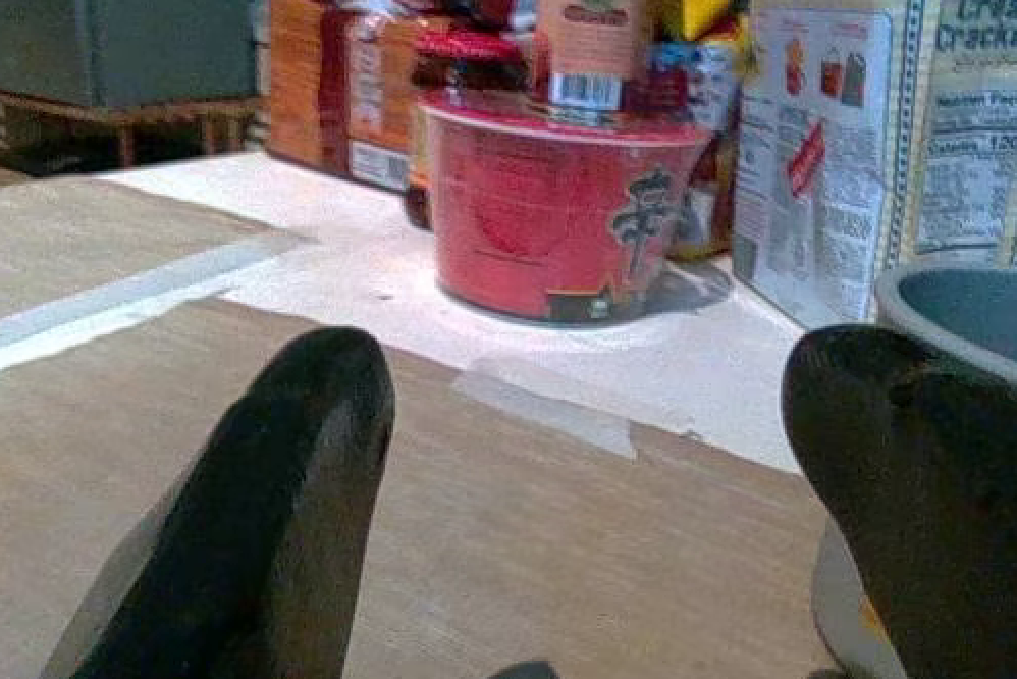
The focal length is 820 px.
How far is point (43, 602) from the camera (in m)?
0.169
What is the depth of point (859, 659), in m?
0.166
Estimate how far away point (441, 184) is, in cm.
36.0
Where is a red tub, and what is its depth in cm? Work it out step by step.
Pixel: (553, 211)
Edges: (432, 191), (672, 231)
Span in pixels = √((672 - 432)² + (231 - 191)²) = 243 px
True span ≈ 10.6 cm
Depth = focal length · true span / span in pixels = 820 · 10.6 / 243 = 35.8 cm
